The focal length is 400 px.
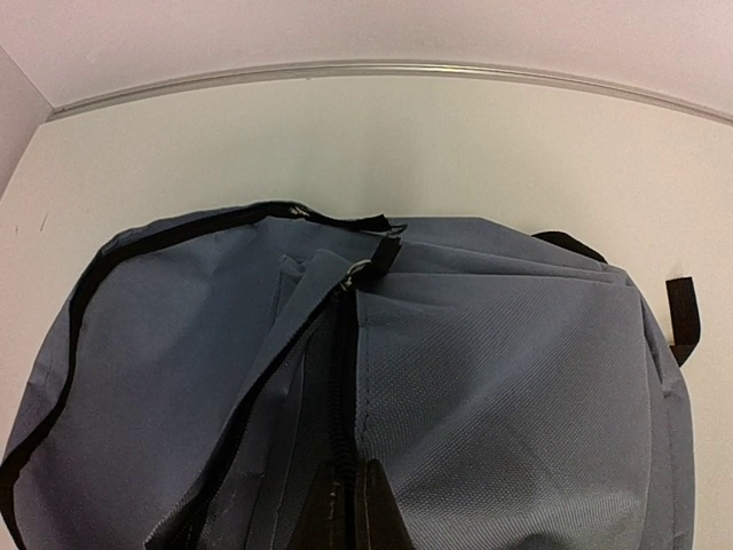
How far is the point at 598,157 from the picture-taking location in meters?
0.33

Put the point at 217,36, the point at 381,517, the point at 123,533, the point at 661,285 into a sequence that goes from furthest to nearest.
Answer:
the point at 217,36, the point at 661,285, the point at 123,533, the point at 381,517

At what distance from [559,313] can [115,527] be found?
11.24 inches

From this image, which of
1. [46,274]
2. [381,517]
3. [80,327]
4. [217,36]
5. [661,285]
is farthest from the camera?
[217,36]

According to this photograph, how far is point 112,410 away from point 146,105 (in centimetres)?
39.8

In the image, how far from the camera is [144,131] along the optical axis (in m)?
0.41

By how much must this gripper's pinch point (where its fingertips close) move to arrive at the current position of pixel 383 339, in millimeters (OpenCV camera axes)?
(10, -19, 102)

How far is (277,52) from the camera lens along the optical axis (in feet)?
1.40

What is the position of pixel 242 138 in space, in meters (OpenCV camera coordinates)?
(-0.121, -0.143, 0.381)

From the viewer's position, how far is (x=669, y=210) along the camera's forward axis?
30.2cm

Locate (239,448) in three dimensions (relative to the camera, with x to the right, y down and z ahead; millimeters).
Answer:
(-60, 87, 180)

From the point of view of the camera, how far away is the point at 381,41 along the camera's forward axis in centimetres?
40.1

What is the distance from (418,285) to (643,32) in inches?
16.36

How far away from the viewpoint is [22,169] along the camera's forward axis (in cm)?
43.2

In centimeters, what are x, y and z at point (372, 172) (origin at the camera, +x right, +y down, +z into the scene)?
(1.3, -9.2, 34.5)

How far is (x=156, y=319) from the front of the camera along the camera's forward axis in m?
0.23

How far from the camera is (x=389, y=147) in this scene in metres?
0.35

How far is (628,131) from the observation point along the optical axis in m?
0.34

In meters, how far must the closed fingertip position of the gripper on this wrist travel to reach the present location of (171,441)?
0.15

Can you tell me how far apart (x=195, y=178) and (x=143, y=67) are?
0.816 feet

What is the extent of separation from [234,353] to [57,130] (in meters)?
0.52

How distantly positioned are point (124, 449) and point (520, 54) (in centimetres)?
52.8

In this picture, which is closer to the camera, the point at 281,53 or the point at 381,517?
the point at 381,517

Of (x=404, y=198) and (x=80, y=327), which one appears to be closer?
(x=80, y=327)

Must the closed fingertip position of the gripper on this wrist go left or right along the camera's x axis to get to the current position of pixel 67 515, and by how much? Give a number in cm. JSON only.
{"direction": "left", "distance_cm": 18.7}

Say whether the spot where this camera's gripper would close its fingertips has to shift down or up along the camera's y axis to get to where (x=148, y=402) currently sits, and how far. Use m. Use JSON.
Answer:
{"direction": "down", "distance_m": 0.026}

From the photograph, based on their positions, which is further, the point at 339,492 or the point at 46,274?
the point at 46,274
